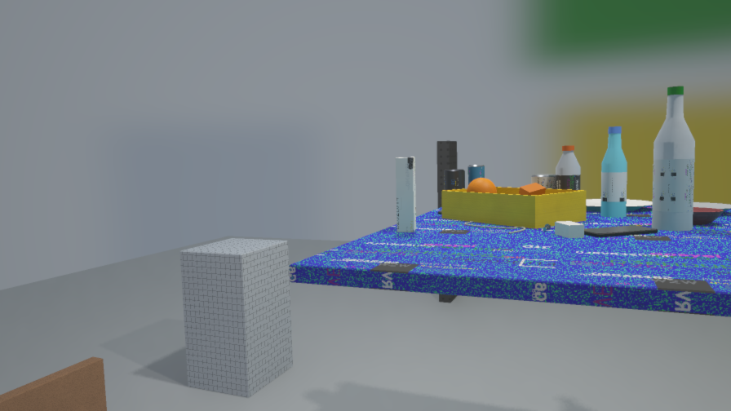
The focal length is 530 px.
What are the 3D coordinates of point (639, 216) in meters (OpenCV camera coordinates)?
(0.703, 0.028, 1.371)

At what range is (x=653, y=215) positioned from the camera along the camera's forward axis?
1155 mm

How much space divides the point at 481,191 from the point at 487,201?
10.7 cm

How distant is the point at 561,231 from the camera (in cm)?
109.1

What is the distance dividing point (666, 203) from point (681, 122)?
0.17m

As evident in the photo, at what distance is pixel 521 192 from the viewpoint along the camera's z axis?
1.31 metres

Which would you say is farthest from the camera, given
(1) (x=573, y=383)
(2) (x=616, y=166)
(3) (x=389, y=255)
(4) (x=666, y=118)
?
(1) (x=573, y=383)

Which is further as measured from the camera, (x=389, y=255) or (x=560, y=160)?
(x=560, y=160)

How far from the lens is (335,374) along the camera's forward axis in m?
2.65

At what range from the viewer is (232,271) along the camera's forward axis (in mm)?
2386

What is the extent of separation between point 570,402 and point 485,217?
1402 millimetres

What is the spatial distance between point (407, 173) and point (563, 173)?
17.67 inches

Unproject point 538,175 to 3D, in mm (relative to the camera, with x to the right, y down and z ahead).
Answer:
(464, -80, 1428)

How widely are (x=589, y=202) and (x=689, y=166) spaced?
547mm

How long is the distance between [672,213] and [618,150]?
288mm

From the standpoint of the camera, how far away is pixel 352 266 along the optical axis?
2.791 feet

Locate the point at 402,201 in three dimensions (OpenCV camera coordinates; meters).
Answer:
(0.083, -0.008, 1.197)

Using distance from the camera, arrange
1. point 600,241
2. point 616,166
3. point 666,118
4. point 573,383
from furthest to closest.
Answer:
point 573,383 → point 616,166 → point 666,118 → point 600,241

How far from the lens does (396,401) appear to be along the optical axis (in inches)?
92.40

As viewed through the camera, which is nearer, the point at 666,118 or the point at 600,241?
the point at 600,241

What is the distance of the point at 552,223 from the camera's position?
1240 mm

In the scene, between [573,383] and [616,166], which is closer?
[616,166]

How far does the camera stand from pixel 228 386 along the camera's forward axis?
8.067ft
